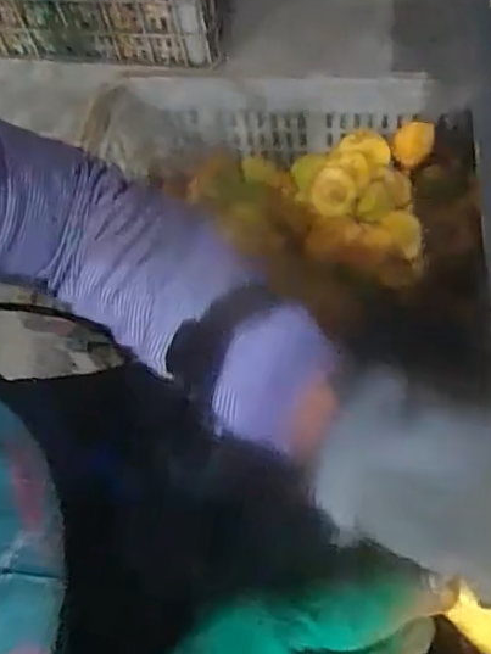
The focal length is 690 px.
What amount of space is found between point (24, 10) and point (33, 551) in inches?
41.68

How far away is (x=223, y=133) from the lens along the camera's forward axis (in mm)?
892

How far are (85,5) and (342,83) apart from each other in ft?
1.771

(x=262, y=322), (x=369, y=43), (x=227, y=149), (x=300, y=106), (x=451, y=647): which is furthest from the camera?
(x=369, y=43)

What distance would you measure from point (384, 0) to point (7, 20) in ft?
2.354

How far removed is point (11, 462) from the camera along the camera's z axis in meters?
0.323

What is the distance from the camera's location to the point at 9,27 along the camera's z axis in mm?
1166

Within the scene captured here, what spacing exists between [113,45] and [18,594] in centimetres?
106.1

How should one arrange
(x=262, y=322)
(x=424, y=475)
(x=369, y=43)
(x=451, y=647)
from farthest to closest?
(x=369, y=43) → (x=451, y=647) → (x=262, y=322) → (x=424, y=475)

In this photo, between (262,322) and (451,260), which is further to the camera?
(451,260)

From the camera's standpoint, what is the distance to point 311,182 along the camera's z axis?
2.726 feet

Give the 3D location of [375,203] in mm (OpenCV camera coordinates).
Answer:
(151, -144, 778)

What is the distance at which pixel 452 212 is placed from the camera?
0.835 metres

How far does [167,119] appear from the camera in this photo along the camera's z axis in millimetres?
880

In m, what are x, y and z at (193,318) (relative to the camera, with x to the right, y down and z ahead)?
(-0.025, -0.006, 0.347)

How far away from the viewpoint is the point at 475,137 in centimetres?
78.6

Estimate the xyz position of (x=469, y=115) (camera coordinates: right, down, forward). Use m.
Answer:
(0.269, -0.253, 0.780)

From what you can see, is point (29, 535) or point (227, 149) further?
point (227, 149)

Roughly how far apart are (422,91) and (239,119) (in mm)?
232

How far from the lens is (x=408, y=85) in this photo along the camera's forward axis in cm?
78.1

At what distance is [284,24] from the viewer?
1.356m

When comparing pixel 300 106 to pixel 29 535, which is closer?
pixel 29 535

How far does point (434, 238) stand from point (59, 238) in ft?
1.988
